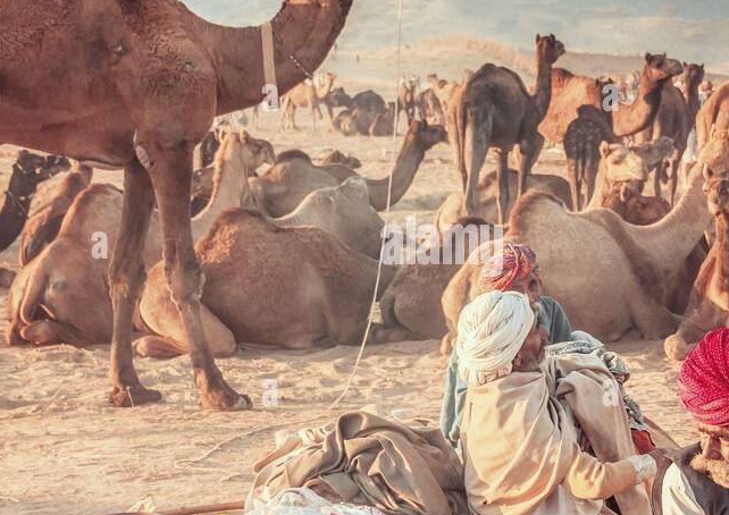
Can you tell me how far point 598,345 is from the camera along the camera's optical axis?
6532 millimetres

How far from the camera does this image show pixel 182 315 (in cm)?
938

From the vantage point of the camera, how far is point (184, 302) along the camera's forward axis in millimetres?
9286

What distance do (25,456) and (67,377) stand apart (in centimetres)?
217

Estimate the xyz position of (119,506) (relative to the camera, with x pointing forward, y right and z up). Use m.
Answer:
(6.90, -1.14, -1.16)

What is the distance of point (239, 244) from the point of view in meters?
10.9

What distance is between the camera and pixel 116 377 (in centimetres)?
930

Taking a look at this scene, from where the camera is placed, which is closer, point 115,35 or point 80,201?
point 115,35

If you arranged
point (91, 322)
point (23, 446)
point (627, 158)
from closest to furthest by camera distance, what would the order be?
point (23, 446) → point (91, 322) → point (627, 158)

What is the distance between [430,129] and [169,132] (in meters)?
8.57

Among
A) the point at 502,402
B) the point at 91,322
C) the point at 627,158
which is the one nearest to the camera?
the point at 502,402

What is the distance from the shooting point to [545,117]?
22455 millimetres

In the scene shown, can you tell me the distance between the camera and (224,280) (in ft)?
35.5

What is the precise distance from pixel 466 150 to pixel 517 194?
46.9 inches

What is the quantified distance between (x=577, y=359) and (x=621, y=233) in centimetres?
532

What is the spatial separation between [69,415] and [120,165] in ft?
5.33

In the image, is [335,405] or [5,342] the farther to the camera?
[5,342]

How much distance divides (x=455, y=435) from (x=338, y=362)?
4.08 m

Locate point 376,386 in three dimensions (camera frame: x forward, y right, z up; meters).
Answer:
(9.75, 0.08, -0.85)

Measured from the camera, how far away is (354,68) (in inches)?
2613

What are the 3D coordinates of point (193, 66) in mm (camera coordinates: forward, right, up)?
(9151, -1044, 1171)

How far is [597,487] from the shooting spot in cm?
564
